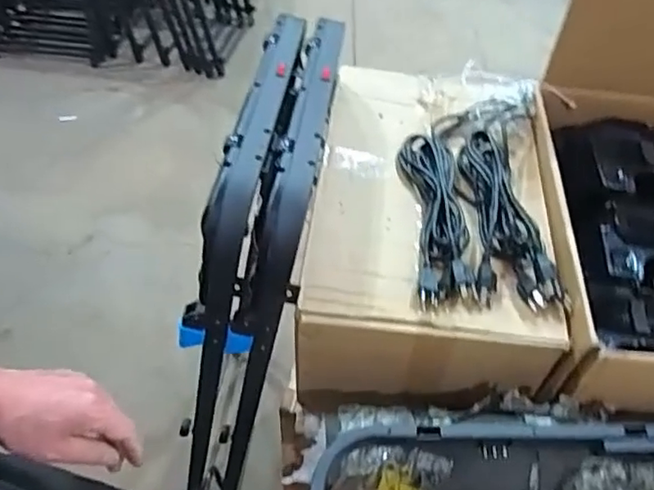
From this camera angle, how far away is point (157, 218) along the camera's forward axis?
211.1 centimetres

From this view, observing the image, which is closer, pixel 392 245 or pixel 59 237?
pixel 392 245

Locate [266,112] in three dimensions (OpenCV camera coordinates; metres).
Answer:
(-0.073, -0.165, 0.746)

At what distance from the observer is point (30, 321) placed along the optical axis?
1.870m

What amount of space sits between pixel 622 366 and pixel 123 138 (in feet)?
6.817

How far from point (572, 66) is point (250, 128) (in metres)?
0.618

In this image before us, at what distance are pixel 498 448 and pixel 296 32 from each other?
634 millimetres

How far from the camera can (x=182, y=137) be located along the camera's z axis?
7.617 ft

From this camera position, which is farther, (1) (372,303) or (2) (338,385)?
(2) (338,385)

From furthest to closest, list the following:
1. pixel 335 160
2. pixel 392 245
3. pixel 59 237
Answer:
pixel 59 237 → pixel 335 160 → pixel 392 245

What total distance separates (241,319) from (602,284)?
530mm

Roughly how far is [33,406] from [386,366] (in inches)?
15.82

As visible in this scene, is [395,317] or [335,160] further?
[335,160]

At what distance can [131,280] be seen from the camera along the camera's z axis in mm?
1993

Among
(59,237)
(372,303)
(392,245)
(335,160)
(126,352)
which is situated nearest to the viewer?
(372,303)

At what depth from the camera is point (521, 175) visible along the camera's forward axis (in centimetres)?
87.5

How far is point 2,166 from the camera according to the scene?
7.181 ft

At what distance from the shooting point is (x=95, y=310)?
192.2 cm

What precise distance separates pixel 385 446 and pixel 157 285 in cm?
146.5

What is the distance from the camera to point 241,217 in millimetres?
700

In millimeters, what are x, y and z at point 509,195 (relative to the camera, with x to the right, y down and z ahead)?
(260, -69, 818)

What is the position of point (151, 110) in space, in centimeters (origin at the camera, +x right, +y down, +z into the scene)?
(-68.7, -53.1, 239.1)

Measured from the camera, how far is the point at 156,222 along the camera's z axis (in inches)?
82.10
